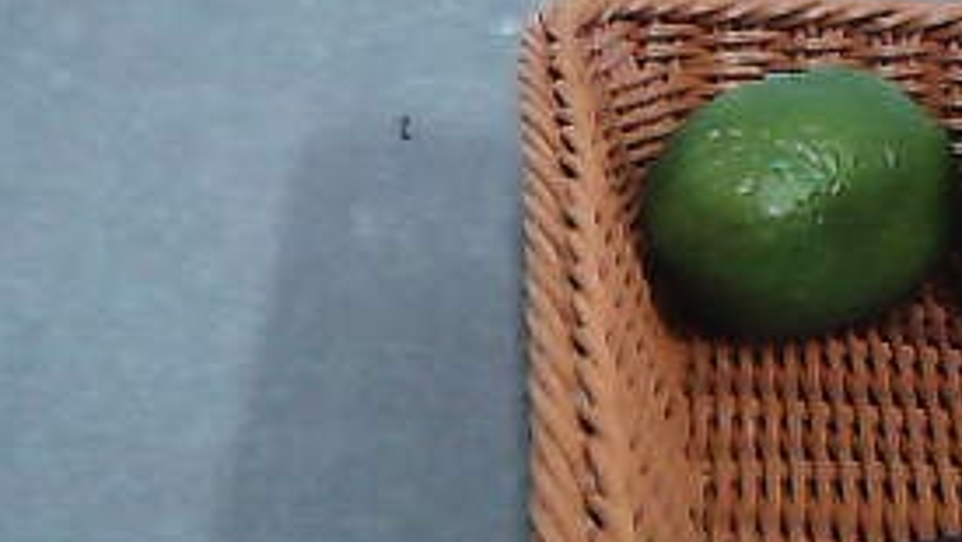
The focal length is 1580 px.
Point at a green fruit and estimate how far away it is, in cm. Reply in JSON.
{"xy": [799, 204], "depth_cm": 33.3}
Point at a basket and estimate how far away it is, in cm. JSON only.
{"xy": [704, 473], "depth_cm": 32.0}
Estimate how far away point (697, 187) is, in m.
0.335
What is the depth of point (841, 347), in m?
0.366
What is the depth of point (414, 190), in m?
0.439
